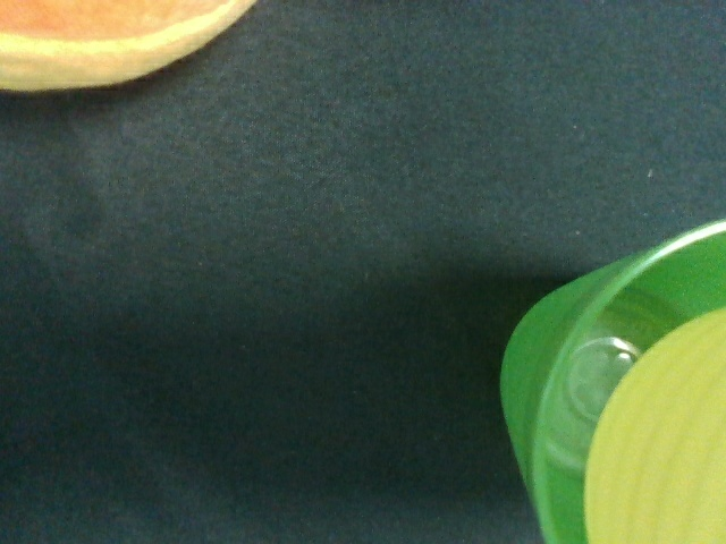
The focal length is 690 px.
Is distance camera to pixel (353, 194) smaller than 300 mm?

yes

How far away from the viewer does pixel (238, 113) sit? Answer in a sentence.

The z-distance from the camera to pixel (238, 113) is 189 mm.

Pixel (353, 194) and pixel (416, 226): distance? Answer in a sentence.

The 3D distance between pixel (353, 194) and pixel (416, 226) comes to 19 mm.

